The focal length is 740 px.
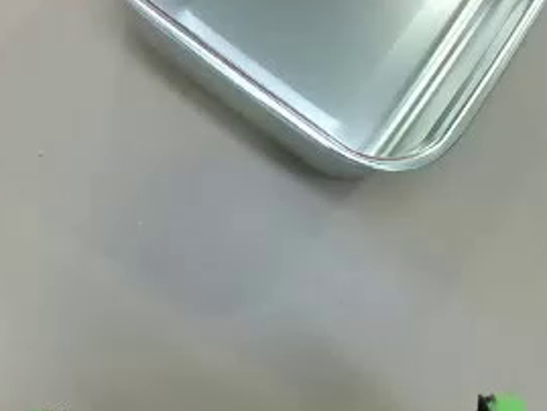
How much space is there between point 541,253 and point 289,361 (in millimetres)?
109

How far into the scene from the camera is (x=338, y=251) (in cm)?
26.1

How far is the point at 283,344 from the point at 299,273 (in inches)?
1.01

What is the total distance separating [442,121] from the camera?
24.0cm

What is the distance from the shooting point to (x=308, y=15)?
27.2 centimetres

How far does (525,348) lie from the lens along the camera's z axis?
269mm

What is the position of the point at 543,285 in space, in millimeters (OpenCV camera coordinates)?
(106, 31, 274)

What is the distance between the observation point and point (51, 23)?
10.02 inches

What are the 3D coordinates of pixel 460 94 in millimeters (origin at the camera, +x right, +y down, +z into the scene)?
(64, -38, 242)

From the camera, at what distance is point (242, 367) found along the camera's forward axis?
0.818 feet

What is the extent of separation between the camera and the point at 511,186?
0.277m

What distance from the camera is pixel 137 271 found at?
0.812ft

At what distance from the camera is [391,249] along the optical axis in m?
0.265

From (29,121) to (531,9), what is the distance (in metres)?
0.176

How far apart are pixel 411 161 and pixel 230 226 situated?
74 millimetres

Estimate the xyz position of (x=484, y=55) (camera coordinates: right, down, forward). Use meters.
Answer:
(0.073, -0.051, 0.241)
